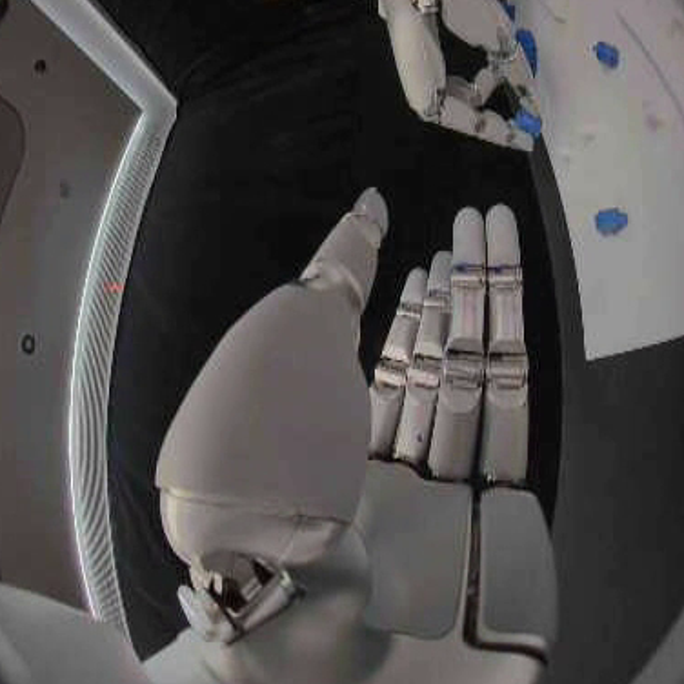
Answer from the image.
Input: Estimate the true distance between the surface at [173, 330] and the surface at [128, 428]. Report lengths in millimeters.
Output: Somewhere around 452 millimeters.
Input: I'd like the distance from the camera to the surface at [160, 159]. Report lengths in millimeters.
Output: 1189 millimeters, roughly.
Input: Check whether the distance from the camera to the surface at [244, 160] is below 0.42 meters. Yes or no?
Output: no
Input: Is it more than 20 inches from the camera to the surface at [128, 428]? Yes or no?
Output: yes
